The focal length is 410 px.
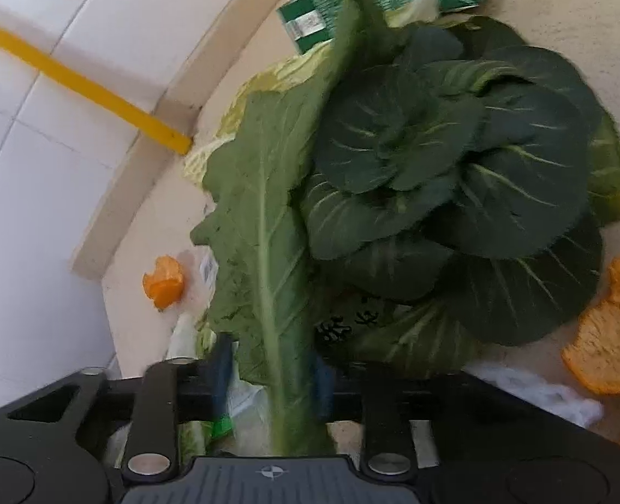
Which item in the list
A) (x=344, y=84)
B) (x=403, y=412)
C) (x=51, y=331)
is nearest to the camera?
(x=403, y=412)

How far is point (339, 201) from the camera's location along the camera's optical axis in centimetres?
11.5

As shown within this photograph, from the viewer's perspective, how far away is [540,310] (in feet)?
0.34

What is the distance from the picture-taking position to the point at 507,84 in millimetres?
103

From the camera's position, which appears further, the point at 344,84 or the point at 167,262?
the point at 167,262

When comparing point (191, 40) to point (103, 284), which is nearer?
point (191, 40)

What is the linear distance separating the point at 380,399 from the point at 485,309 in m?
0.05

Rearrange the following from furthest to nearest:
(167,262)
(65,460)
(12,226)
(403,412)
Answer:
1. (12,226)
2. (167,262)
3. (403,412)
4. (65,460)

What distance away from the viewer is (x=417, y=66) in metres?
0.13

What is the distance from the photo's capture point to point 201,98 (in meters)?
0.39

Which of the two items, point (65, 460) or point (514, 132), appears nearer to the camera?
point (65, 460)

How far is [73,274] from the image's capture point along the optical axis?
0.42 metres

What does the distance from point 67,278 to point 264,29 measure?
1.168 ft

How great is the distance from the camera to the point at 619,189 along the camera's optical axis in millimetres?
99

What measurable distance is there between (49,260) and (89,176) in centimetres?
11.0

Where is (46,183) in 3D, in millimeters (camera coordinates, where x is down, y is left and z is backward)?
(-71, 273, -358)

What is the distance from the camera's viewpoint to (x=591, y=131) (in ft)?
0.30

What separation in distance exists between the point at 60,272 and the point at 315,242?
41.7 cm

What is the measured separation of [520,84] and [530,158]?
2.7cm

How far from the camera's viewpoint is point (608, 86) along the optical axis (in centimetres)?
13.2

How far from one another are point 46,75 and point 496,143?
0.38 m

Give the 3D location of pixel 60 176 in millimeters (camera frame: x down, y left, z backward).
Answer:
(-79, 259, -363)

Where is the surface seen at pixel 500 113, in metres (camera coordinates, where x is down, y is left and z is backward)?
(-0.037, -0.053, -0.098)
